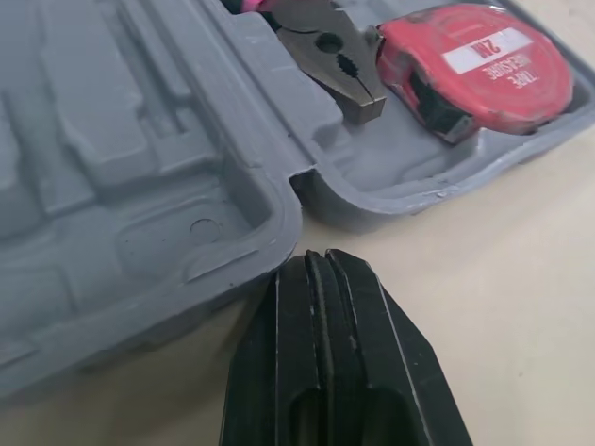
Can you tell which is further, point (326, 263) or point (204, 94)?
point (204, 94)

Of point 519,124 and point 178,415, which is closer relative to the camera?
point 178,415

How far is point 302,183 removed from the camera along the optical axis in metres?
0.102

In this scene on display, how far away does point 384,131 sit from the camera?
12.5 cm

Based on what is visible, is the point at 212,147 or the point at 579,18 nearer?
the point at 212,147

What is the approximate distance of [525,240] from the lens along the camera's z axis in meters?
0.117

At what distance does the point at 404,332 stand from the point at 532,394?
0.060 m

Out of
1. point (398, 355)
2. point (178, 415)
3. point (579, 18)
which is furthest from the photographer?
point (579, 18)

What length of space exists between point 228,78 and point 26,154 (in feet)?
0.179

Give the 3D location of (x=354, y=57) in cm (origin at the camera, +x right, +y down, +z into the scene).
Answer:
(1.9, -5.5, 12.2)

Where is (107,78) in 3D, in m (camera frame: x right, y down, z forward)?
(-0.053, -0.041, 0.103)

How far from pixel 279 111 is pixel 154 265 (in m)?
0.052

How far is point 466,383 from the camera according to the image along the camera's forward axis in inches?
3.77

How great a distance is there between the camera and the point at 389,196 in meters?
0.095

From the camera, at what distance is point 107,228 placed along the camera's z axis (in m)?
0.091

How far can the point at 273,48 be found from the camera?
11.5 cm

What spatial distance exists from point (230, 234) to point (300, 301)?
32 millimetres

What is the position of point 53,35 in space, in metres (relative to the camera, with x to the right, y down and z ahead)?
(-0.071, -0.055, 0.107)

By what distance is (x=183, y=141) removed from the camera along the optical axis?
0.319ft

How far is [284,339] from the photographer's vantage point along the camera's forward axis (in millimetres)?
62

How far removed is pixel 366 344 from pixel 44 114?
0.316 ft

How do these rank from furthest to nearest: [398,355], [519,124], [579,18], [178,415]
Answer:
[579,18]
[519,124]
[178,415]
[398,355]

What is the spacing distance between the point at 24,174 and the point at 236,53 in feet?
0.214
